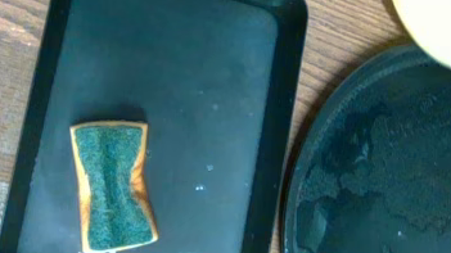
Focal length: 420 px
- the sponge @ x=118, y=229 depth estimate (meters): 0.29
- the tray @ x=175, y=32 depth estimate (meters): 0.34
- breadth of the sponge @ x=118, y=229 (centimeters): 5
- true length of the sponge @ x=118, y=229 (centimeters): 9
